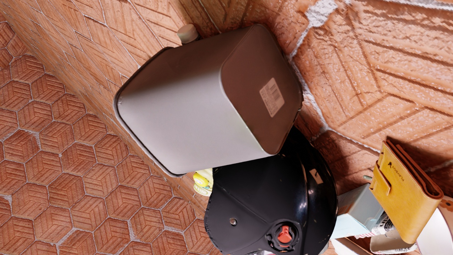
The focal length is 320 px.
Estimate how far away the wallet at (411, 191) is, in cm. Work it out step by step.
Opposite edges: (383, 141), (412, 243)
True span ~ 15.7 cm
Apparent span = sqrt((412 - 383)**2 + (243 - 141)**2) = 106 px
Depth = focal length * true span / apparent span = 320 * 15.7 / 106 = 47.4 cm
